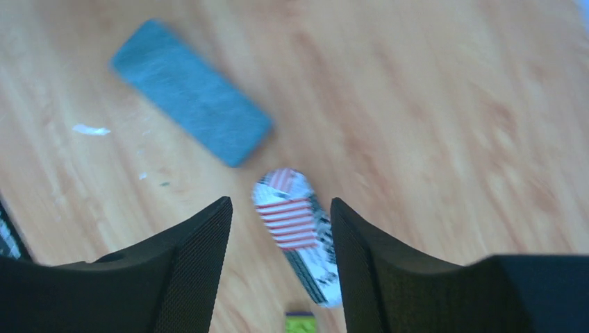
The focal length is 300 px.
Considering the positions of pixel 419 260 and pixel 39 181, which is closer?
pixel 419 260

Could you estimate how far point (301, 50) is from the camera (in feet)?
1.113

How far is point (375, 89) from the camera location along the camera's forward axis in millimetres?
349

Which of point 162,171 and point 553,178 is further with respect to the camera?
point 553,178

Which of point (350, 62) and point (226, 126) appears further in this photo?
point (350, 62)

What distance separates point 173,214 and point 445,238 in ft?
1.054

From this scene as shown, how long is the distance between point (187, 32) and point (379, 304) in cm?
34.0

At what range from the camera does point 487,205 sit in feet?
1.205

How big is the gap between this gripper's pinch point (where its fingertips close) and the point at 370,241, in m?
0.067

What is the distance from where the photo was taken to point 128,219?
324 mm

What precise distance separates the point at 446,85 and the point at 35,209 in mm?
484

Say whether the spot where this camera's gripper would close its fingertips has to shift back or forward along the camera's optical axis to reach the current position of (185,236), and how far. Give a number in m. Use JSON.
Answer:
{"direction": "back", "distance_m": 0.057}

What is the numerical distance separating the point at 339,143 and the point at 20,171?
1.131 ft

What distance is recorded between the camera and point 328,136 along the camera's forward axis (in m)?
0.345

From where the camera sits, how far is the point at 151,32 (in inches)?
11.42

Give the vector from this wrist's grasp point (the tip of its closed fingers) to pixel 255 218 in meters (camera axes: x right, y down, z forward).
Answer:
(-0.035, 0.041, 0.189)

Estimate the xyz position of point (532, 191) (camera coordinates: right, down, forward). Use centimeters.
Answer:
(30.4, 3.3, 37.3)

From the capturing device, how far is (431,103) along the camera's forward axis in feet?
1.170

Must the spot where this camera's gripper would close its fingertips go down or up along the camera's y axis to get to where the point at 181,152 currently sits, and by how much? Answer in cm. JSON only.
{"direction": "up", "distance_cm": 3.2}

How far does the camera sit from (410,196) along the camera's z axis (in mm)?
356

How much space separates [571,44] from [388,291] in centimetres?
48.8

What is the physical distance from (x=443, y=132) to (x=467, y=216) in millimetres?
108

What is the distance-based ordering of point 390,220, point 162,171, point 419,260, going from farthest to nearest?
point 390,220
point 162,171
point 419,260

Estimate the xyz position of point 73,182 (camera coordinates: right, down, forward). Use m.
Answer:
(-0.234, 0.019, 0.317)

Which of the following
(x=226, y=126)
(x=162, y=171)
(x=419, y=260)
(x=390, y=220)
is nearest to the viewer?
(x=419, y=260)

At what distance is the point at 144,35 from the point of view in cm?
28.9

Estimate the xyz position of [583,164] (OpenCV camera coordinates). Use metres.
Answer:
(0.374, 0.000, 0.380)
